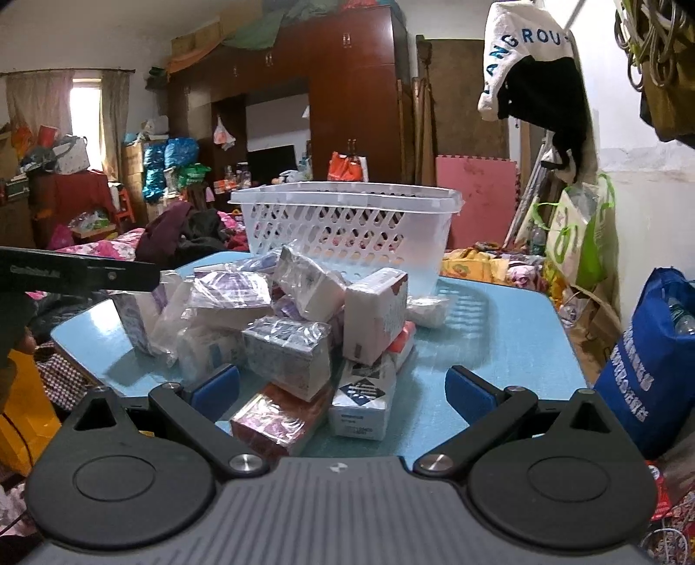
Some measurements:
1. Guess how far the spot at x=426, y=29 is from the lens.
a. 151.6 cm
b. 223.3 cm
b
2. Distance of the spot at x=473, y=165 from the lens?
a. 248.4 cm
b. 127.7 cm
a
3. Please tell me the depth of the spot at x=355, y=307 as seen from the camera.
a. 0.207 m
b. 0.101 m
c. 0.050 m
a
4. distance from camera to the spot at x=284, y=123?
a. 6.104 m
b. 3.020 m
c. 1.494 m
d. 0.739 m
b
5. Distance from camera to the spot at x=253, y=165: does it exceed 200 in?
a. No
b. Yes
a
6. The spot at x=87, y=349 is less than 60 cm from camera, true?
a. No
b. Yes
b
